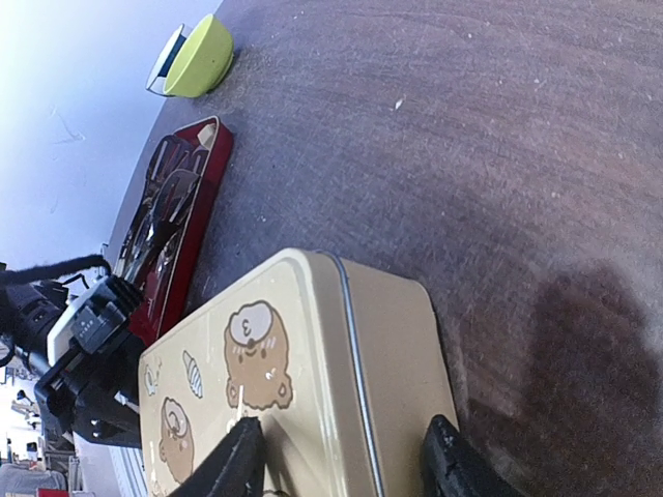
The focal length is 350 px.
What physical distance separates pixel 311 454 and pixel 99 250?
81.0cm

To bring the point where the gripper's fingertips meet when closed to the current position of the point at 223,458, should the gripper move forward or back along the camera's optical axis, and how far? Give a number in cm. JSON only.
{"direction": "back", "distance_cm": 2.4}

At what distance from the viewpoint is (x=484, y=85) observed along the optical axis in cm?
13.7

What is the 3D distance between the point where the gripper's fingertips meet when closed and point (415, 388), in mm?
26

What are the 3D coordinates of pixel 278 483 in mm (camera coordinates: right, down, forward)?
(-16, 66, 81)

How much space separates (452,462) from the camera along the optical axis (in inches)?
2.62

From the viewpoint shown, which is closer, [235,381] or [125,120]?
[235,381]

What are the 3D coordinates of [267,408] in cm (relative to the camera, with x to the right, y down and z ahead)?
(-1.9, 4.6, 9.1)

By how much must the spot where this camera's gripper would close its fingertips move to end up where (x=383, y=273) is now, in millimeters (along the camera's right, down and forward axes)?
(13, -46, 18)

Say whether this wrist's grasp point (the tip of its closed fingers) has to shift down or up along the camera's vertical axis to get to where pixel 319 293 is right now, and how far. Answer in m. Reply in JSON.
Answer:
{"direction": "up", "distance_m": 0.043}

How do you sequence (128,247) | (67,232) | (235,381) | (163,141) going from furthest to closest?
1. (67,232)
2. (128,247)
3. (163,141)
4. (235,381)

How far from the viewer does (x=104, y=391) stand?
7.18 inches

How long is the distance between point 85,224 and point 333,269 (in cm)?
77.5

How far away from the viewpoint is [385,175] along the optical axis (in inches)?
6.51

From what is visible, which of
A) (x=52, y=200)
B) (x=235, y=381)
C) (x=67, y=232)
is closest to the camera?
(x=235, y=381)

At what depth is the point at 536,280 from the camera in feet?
0.351

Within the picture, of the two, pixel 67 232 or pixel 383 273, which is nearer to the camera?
pixel 383 273

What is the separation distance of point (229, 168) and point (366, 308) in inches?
9.01

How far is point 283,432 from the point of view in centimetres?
8.4

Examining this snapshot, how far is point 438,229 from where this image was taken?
13.9 cm

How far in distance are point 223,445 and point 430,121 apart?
152 millimetres

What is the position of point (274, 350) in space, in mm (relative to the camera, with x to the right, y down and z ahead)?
(-17, 29, 94)

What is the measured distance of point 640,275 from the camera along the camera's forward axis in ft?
0.267

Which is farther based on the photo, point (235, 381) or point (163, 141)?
point (163, 141)

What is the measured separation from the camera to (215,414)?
112 millimetres

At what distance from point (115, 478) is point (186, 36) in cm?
63.2

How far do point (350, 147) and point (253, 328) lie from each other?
12.0 centimetres
